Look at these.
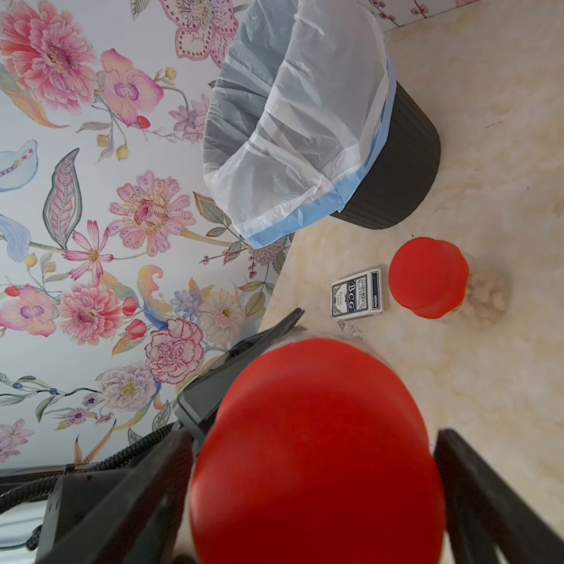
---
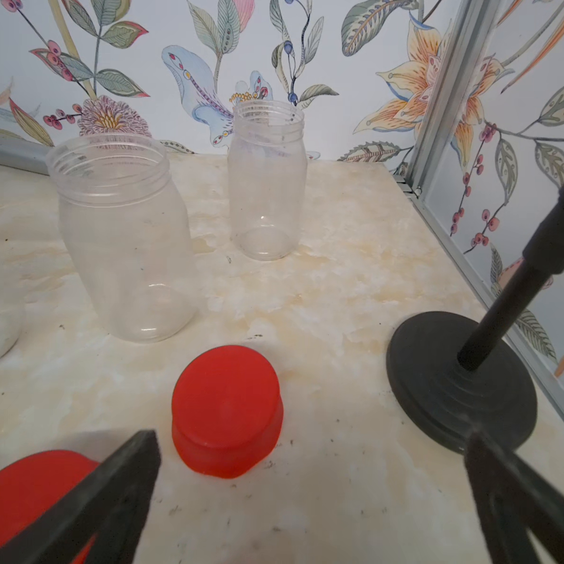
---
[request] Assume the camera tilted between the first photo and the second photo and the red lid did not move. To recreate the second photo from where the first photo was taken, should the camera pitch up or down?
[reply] up
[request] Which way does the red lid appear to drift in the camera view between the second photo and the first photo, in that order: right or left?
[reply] right
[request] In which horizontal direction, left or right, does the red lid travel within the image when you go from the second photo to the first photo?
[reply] right
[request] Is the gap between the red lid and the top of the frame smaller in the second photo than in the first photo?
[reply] no
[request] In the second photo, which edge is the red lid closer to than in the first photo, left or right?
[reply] left
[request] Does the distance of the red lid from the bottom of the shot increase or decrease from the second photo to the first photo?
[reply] increase
